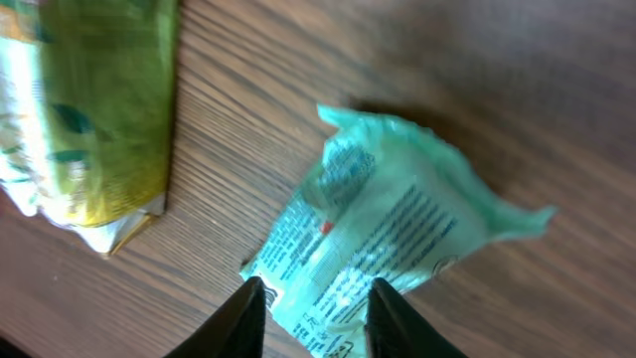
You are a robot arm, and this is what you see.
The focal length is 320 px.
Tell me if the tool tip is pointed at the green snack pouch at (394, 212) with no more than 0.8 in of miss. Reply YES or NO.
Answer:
NO
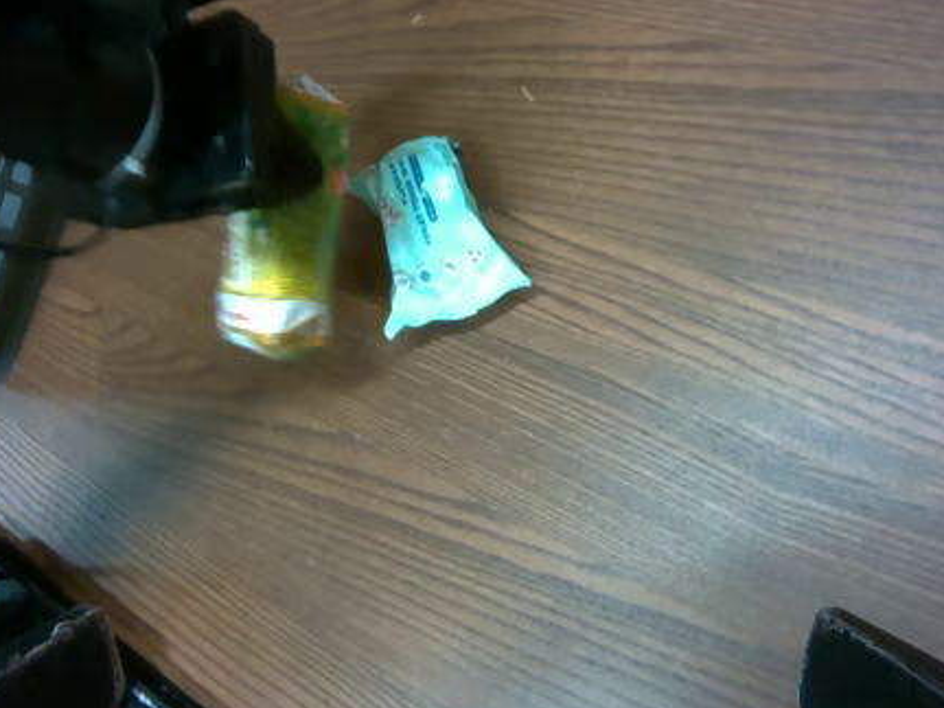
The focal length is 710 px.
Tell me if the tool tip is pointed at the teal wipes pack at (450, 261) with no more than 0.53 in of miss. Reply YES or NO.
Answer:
NO
